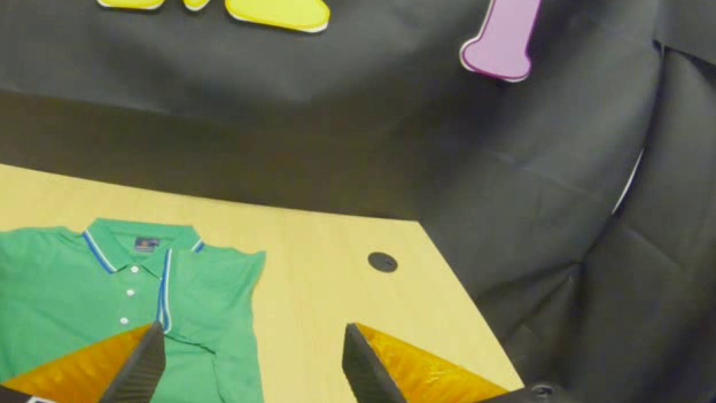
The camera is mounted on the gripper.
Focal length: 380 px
(1) Could you estimate how far pixel (417,303) is from the camera? Spell it out.
Solution: Twenty-two inches.
(2) Could you estimate how far pixel (280,393) is from the camera? Spell it out.
Solution: Thirteen inches.
(3) Could you estimate how far pixel (414,72) is from the camera? Spell it out.
Solution: Twenty-three inches.
(4) Could you estimate how far pixel (48,16) is from the camera? Spell it out.
Solution: Fifteen inches.
(5) Could you estimate how far pixel (18,339) is from the camera? Spell it out.
Solution: Nine inches.
(6) Could you estimate how far pixel (189,217) is from the camera? Spell it out.
Solution: Twenty-two inches.
(7) Length of the straight line joining pixel (414,72) and pixel (48,16)? Spell it out.
Solution: Twenty-four inches.
